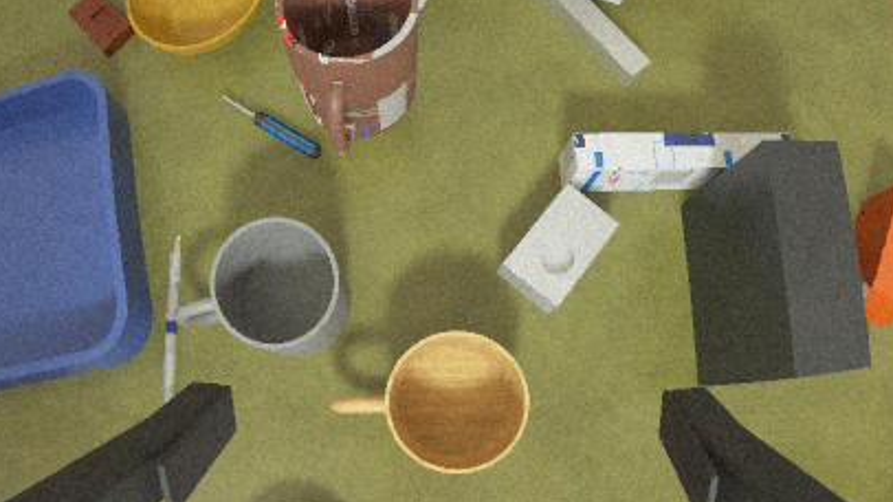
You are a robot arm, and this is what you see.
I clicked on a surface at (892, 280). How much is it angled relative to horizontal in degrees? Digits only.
0
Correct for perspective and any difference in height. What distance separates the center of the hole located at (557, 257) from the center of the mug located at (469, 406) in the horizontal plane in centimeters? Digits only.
11.8
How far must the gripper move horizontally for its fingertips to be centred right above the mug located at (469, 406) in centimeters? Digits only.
1.8
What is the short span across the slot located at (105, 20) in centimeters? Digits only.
1.6
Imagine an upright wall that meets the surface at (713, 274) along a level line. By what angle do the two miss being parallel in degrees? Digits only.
0
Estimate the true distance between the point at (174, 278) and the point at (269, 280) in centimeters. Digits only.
7.1
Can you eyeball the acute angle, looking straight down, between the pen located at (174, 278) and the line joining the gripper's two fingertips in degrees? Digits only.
89
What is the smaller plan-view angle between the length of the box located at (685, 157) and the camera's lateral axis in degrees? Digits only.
2
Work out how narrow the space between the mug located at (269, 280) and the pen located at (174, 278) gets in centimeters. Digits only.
2.7
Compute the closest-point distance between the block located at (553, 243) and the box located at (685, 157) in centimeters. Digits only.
0.5
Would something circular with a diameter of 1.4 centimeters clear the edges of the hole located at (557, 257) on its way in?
yes
